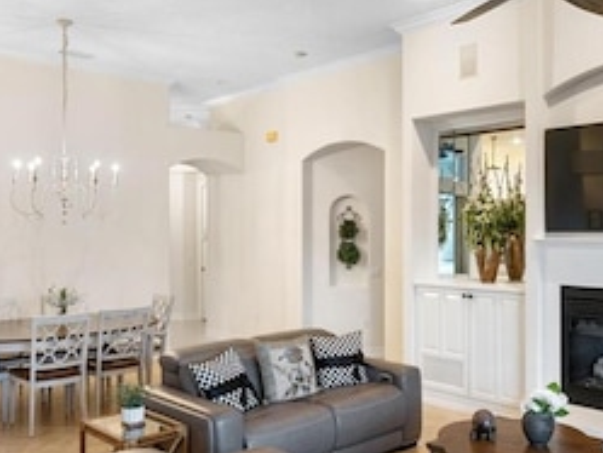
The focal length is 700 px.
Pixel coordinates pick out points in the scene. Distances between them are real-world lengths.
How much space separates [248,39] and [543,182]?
11.2 ft

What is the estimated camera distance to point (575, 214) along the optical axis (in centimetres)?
508

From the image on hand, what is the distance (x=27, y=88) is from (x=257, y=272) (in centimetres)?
348

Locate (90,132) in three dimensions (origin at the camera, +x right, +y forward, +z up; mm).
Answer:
(-2363, 8344, 1078)

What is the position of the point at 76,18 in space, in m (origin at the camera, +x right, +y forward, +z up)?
(-1.99, 6.59, 1.87)

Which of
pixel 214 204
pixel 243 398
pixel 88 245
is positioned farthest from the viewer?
pixel 214 204

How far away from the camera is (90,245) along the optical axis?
828cm

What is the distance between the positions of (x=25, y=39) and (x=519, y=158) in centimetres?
503

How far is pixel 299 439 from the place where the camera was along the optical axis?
14.3ft

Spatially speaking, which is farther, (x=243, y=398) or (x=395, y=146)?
(x=395, y=146)

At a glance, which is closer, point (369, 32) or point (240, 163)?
point (369, 32)

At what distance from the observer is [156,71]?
856cm

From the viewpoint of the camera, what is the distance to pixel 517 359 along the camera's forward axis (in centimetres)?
562

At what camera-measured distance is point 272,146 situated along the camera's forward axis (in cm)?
910

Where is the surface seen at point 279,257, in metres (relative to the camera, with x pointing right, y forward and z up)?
(-0.23, 8.98, -0.41)

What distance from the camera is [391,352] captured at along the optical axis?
7120mm

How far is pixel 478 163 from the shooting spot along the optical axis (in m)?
6.56

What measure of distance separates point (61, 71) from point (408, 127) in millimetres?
4104

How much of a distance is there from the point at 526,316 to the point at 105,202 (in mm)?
5173

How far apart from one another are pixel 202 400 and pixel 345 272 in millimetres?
4902

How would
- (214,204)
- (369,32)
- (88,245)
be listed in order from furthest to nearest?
(214,204)
(88,245)
(369,32)

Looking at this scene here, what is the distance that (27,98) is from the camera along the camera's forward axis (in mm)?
7930

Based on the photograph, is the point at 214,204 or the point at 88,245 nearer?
the point at 88,245
